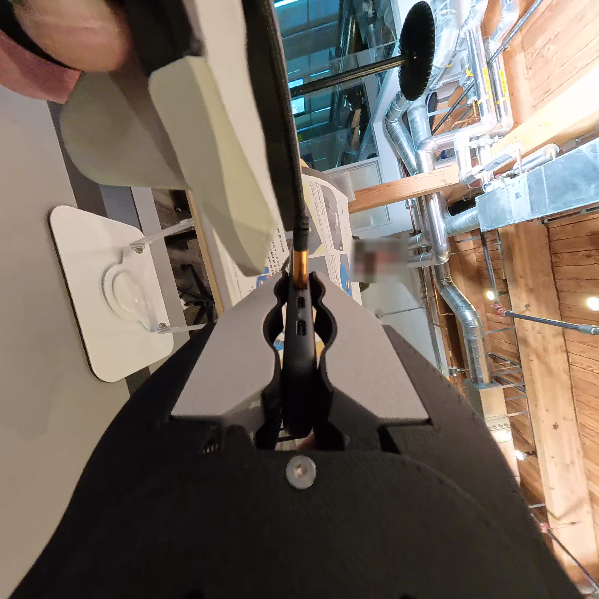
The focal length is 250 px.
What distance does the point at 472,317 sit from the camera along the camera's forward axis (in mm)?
2916

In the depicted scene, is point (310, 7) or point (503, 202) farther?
point (310, 7)

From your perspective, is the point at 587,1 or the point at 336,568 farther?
the point at 587,1

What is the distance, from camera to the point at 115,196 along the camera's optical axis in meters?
0.405

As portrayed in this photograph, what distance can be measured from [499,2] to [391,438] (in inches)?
151.56

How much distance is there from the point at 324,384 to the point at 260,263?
1.72 inches

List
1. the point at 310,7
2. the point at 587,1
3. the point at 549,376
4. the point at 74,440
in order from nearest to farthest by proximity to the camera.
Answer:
1. the point at 74,440
2. the point at 587,1
3. the point at 549,376
4. the point at 310,7

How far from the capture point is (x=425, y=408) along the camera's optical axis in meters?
0.066

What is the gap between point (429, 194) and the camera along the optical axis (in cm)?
260.8

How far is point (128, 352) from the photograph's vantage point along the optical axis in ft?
1.160

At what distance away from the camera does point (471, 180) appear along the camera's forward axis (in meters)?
2.205

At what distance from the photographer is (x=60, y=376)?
0.264 m

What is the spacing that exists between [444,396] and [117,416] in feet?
0.281

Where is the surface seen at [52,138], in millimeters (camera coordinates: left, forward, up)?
(311, 317, 203)

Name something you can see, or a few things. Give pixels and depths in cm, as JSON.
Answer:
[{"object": "white base plate", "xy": [110, 291], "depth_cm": 34.1}]

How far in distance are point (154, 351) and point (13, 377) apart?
183mm

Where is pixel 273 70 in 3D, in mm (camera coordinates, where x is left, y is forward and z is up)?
(11, 102, 92)

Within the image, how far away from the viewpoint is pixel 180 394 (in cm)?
6.8
